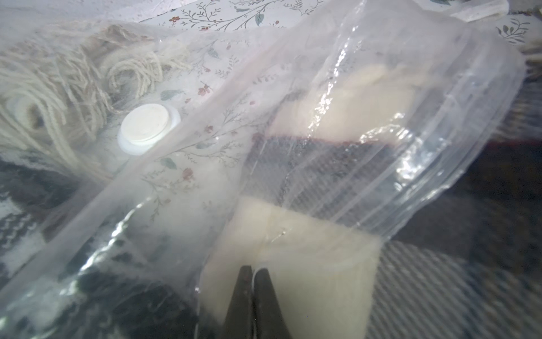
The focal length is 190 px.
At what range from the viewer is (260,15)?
11.10 inches

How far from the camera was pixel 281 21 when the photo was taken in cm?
26.9

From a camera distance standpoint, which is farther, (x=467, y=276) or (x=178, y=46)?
(x=178, y=46)

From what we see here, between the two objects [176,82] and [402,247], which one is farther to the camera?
[176,82]

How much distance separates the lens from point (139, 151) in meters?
0.180

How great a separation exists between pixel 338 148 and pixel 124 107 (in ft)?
0.793

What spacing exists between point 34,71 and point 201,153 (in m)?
0.168

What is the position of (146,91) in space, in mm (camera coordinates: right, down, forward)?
(-139, -87, 234)

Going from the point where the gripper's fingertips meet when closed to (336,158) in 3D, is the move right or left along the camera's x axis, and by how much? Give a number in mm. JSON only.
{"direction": "right", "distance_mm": 42}

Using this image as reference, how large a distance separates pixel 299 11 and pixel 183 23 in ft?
0.597

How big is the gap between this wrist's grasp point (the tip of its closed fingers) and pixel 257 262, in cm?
1.6

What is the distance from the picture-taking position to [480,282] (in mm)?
72

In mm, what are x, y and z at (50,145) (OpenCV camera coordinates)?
(-188, -19, 171)

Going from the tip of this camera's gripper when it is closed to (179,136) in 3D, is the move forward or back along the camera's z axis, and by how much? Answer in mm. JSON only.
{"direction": "forward", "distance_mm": 90}

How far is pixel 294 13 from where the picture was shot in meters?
0.273

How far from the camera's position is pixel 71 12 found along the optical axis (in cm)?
31.9

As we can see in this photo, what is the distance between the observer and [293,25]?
0.260 metres

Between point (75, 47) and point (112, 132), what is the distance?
0.088 metres

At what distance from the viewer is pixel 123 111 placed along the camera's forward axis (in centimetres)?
22.2

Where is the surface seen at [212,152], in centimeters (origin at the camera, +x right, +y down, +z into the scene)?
(-4.3, -1.3, 17.5)

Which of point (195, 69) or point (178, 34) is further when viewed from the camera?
point (178, 34)

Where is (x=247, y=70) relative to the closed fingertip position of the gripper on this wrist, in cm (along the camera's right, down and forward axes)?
(-1.4, -16.2, 13.7)

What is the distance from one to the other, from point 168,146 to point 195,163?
0.109 feet

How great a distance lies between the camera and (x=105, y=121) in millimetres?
212

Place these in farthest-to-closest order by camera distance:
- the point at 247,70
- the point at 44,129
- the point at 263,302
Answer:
the point at 247,70 > the point at 44,129 > the point at 263,302

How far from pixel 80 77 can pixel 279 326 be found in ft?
0.864

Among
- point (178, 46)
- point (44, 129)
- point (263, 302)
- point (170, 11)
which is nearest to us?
point (263, 302)
